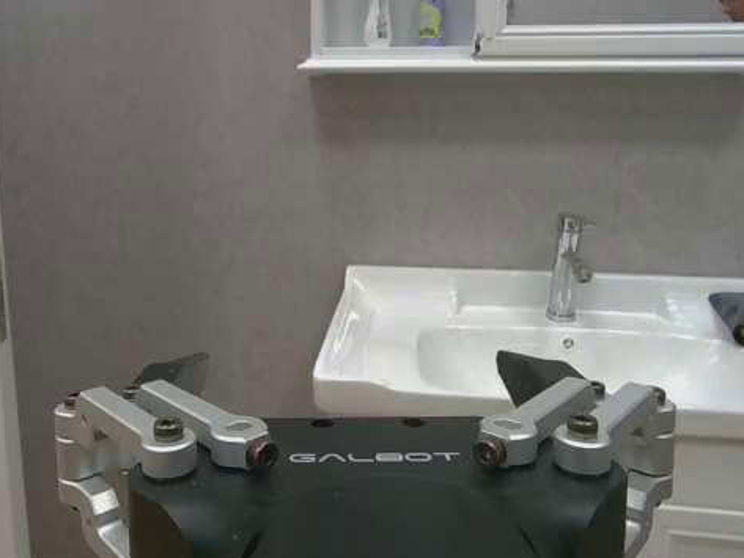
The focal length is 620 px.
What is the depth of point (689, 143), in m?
1.098
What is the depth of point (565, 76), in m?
1.106
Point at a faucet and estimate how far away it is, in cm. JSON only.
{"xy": [573, 269], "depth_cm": 99.8}
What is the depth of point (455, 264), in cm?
118.9
